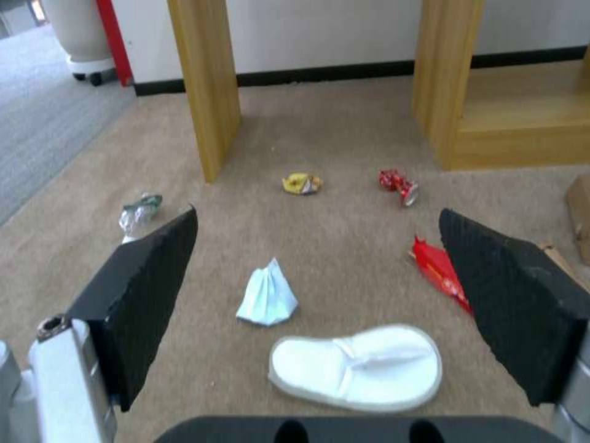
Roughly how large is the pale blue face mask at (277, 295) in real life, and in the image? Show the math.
Actual size: about 10.4 cm
Edge pixels: (248, 284), (297, 303)
Size in pixels = sqrt((297 - 248)^2 + (303 - 284)^2) = 53 px
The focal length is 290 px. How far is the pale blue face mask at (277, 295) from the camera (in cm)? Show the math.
Depth = focal length * actual size / size in pixels = 290 * 10.4 / 53 = 56.9 cm
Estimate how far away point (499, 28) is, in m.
1.21
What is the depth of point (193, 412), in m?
0.45
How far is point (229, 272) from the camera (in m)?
0.63
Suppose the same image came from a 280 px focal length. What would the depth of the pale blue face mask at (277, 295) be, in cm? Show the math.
Depth = focal length * actual size / size in pixels = 280 * 10.4 / 53 = 54.9 cm
